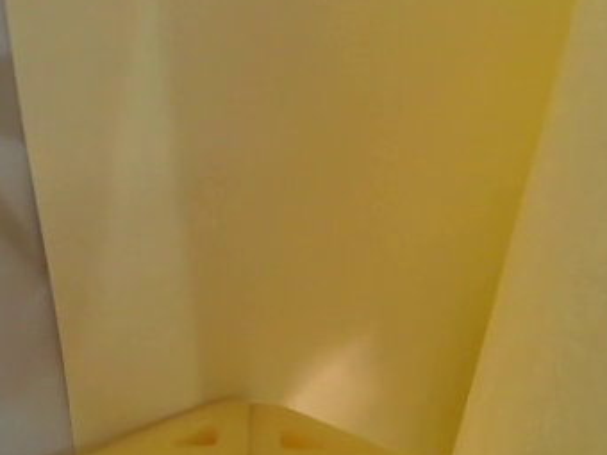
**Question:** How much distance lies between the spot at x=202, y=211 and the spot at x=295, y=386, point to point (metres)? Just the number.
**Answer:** 0.035

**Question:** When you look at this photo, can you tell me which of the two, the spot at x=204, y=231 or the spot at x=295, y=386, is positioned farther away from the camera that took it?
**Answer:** spot at x=295, y=386

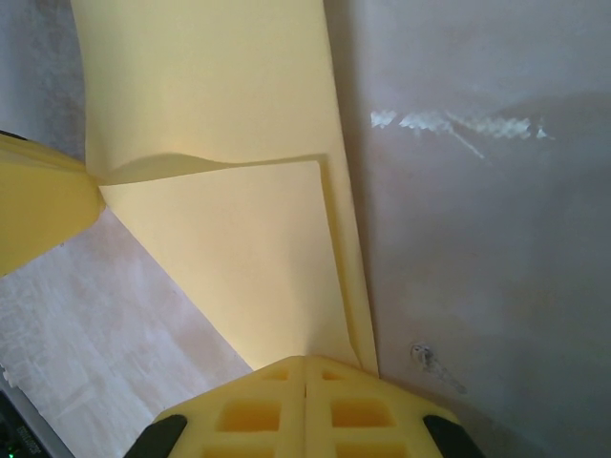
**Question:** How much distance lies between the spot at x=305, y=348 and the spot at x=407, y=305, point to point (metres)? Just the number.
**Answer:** 0.030

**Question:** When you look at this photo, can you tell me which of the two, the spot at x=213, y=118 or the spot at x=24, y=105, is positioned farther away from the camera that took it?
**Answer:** spot at x=24, y=105

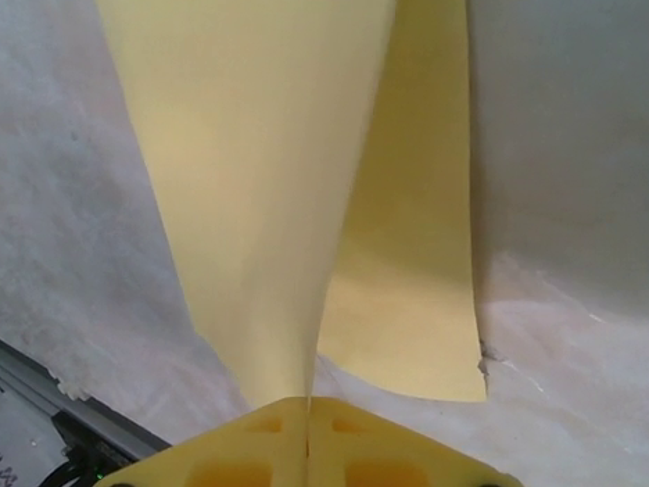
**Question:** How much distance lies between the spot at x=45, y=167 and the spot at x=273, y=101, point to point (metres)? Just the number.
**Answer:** 0.141

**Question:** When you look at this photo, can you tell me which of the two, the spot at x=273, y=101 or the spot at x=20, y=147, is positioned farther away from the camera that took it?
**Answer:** spot at x=20, y=147

